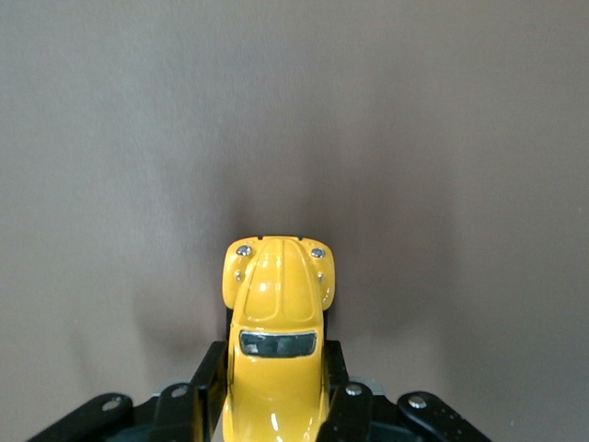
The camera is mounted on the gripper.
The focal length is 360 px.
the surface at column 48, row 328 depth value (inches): 6.2
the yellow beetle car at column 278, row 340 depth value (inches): 5.3
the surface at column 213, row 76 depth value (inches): 6.0
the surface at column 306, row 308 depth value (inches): 5.4
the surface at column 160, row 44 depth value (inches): 5.9
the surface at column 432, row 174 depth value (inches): 6.6
